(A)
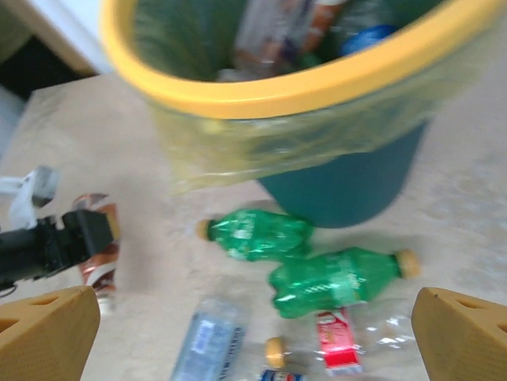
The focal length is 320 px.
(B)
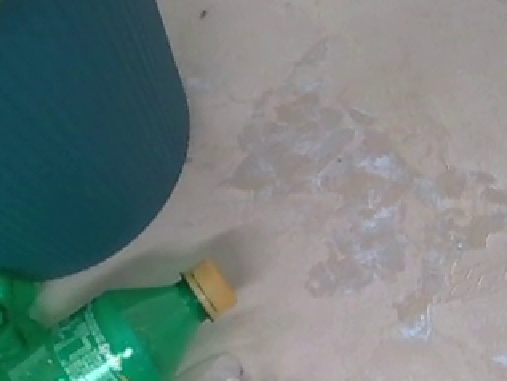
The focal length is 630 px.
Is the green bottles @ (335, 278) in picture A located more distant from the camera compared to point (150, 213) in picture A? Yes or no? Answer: no
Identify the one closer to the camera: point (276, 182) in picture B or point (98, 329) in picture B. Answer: point (98, 329) in picture B
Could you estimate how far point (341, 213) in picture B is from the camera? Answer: 0.380 m
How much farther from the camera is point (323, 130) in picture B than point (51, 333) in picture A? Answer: 0.330 m
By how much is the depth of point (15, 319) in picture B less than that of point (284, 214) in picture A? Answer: 0.058 m
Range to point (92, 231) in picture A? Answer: 0.380 m
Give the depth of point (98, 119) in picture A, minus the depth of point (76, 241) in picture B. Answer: 0.330 m
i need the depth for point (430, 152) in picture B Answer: 0.388 m
